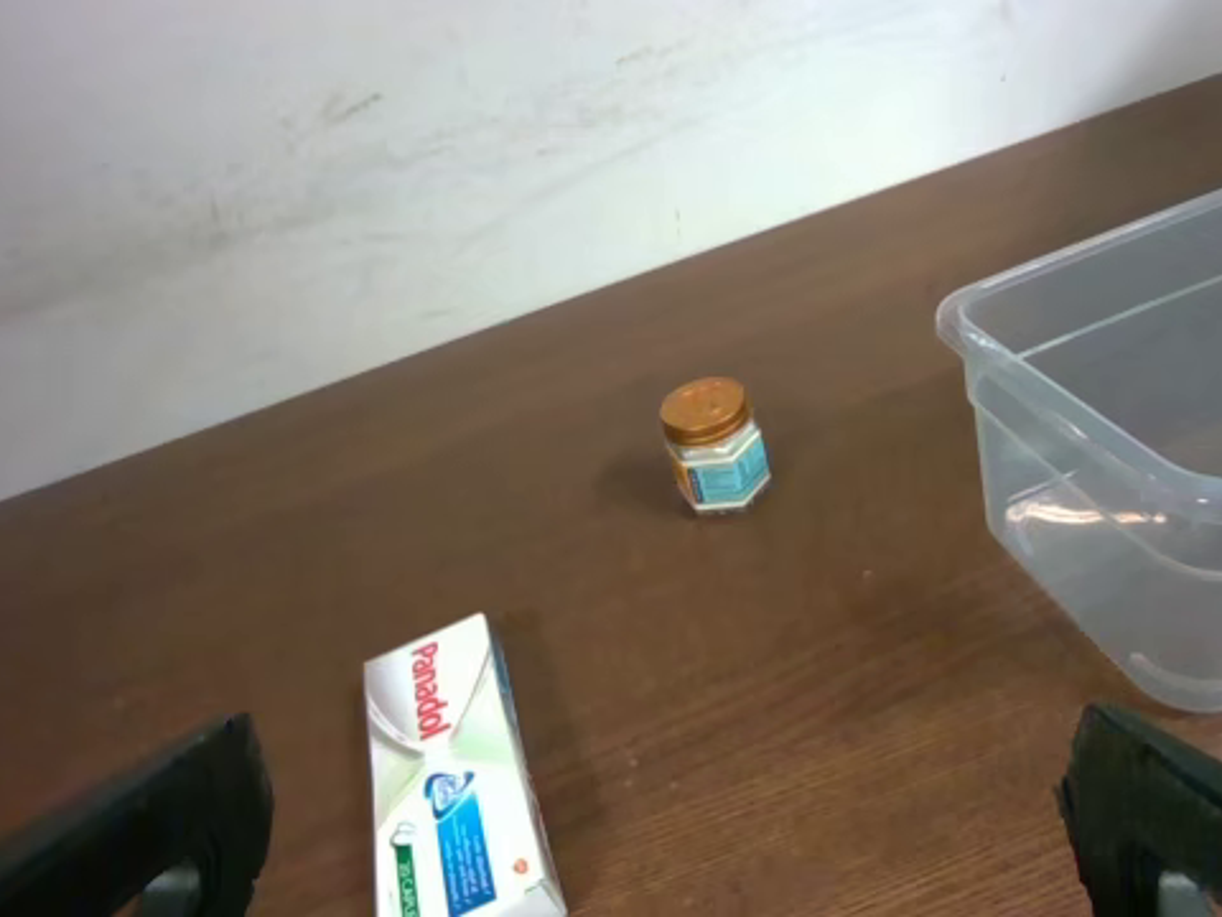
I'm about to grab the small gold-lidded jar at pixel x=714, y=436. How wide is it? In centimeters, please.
The small gold-lidded jar at pixel x=714, y=436: about 4.0 centimeters.
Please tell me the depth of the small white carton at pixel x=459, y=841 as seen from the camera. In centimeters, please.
Its depth is about 24.8 centimeters.
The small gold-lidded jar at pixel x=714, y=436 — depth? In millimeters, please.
It's 360 millimeters away.
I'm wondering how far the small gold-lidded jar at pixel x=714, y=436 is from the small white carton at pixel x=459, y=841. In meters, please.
Around 0.187 meters.
